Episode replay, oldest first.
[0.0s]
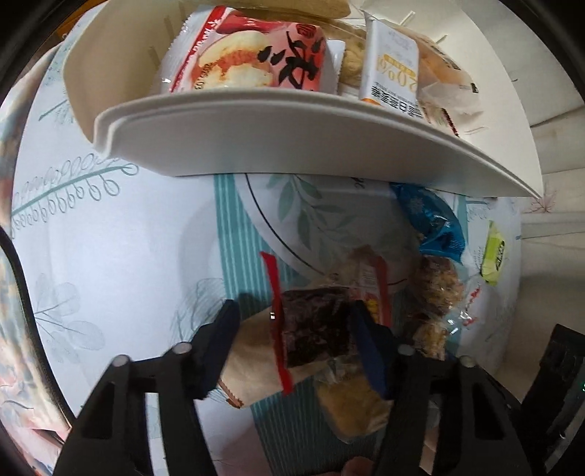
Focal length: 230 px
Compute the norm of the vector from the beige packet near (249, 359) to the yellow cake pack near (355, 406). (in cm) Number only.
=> 8.2
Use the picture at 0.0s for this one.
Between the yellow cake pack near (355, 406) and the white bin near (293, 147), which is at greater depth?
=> yellow cake pack
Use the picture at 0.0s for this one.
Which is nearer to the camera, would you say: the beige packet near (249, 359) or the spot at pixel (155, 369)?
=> spot at pixel (155, 369)
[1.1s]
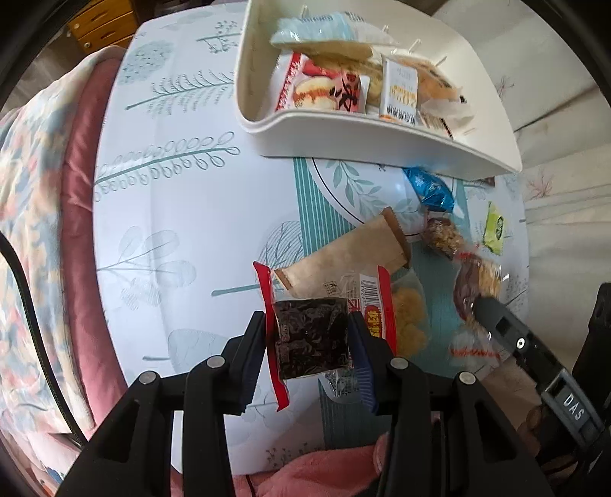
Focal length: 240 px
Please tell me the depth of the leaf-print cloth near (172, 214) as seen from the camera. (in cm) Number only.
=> 18.2
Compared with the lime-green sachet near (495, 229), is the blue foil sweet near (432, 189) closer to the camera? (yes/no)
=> yes
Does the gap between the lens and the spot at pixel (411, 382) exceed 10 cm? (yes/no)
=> no
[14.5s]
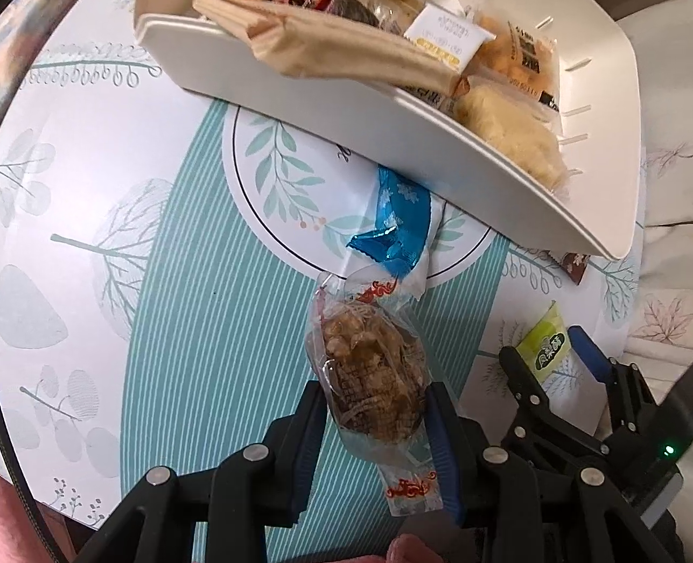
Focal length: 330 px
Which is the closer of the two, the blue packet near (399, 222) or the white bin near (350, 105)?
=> white bin
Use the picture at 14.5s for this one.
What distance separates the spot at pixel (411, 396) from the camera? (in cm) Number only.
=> 10.1
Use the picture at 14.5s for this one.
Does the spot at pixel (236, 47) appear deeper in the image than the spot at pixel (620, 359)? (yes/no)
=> no
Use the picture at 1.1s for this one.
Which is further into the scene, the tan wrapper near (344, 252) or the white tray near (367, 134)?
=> tan wrapper
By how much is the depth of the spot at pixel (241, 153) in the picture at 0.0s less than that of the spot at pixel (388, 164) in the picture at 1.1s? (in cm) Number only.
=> 13.5
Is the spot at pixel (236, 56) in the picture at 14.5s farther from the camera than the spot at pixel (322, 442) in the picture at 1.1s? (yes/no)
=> no
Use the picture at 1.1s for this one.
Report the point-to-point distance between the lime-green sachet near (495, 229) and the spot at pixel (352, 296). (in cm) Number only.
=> 28.3
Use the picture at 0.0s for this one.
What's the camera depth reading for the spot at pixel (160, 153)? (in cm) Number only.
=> 6.8
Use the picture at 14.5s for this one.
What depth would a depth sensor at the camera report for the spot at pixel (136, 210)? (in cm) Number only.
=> 17.1
